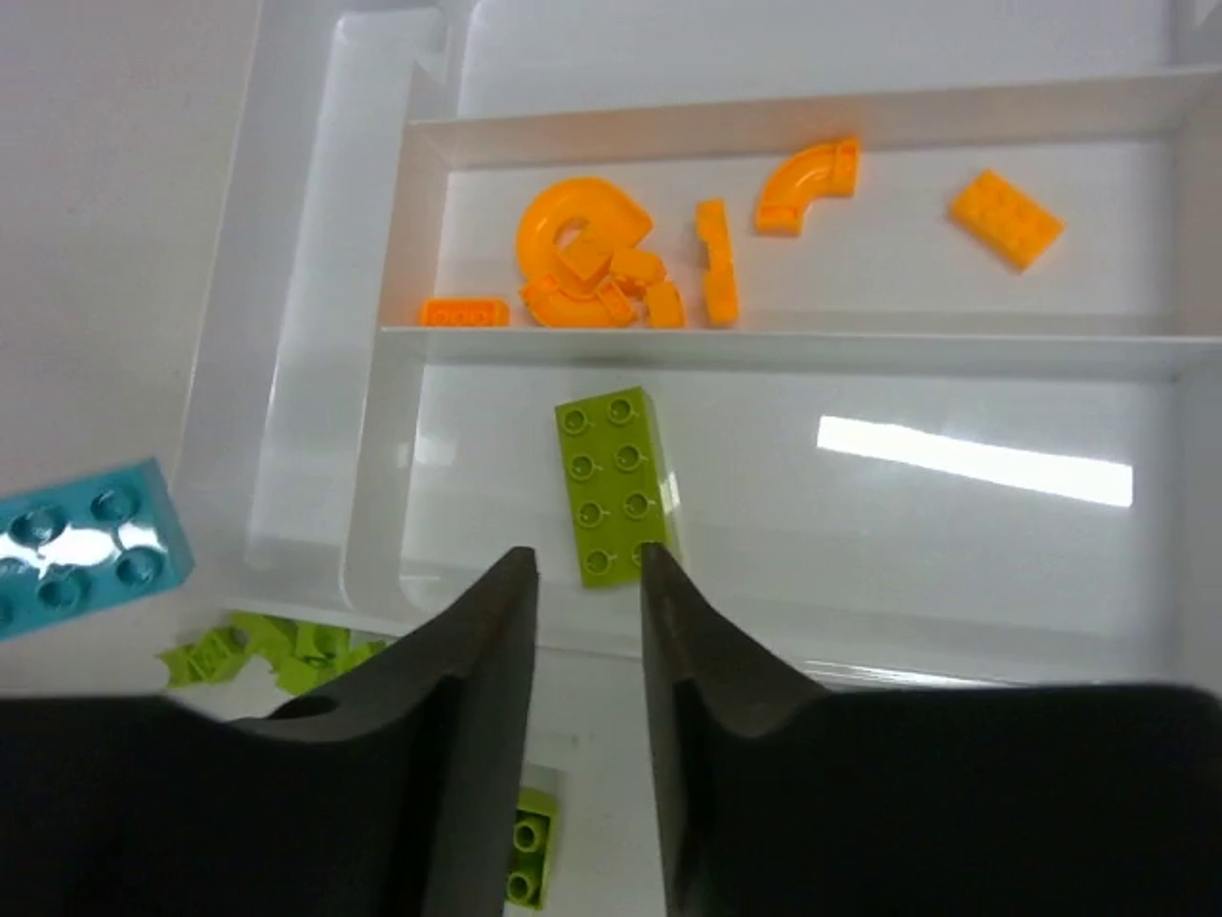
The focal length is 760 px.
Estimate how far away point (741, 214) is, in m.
0.27
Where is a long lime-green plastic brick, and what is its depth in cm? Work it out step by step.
Position in the image: (621, 501)
Opposite edges: (604, 396), (633, 579)
Apparent size = √((633 - 604)² + (579 - 396)²) = 185 px
Actual size ≈ 6.2 cm
Depth = focal length · actual size / apparent size = 760 · 6.2 / 185 = 25.5 cm
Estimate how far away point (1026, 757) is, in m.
0.03
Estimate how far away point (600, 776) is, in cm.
26.3
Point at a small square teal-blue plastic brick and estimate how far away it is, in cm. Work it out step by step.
Position in the image: (96, 543)
Opposite edges: (65, 483), (99, 609)
Apparent size = √((99 - 65)² + (609 - 483)²) = 131 px
Actual size ≈ 3.0 cm
Depth = focal length · actual size / apparent size = 760 · 3.0 / 131 = 17.4 cm
